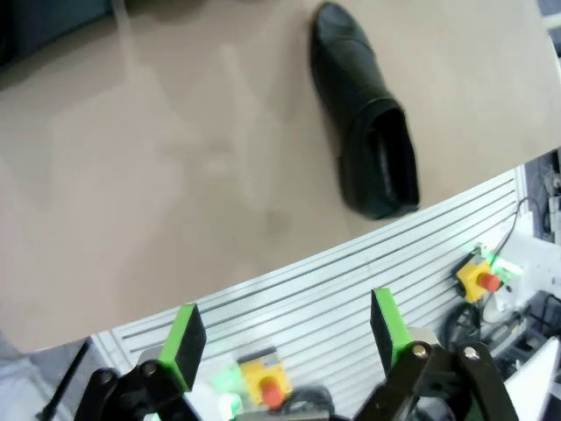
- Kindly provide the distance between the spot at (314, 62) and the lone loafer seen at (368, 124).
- approx. 0.12 metres
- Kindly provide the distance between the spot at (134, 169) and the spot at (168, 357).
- approx. 0.28 metres
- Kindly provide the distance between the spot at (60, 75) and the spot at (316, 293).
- approx. 0.53 metres
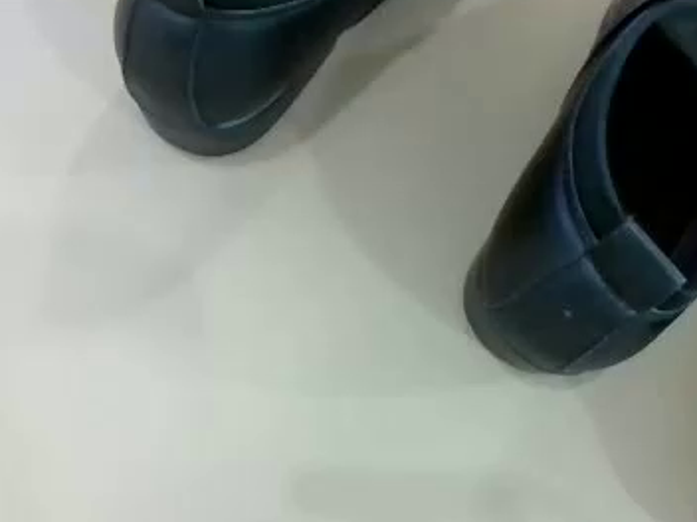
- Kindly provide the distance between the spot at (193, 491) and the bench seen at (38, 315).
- approx. 0.09 metres
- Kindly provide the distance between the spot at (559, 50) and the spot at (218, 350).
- approx. 0.20 metres
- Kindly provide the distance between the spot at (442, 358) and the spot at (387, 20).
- approx. 0.15 metres
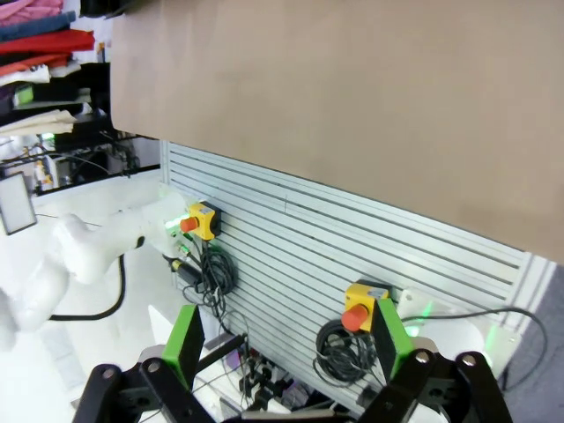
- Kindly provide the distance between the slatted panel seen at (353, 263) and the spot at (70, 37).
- approx. 1.87 metres
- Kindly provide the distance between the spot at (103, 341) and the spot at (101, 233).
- approx. 0.73 metres
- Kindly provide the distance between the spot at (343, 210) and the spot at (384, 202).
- approx. 0.21 metres
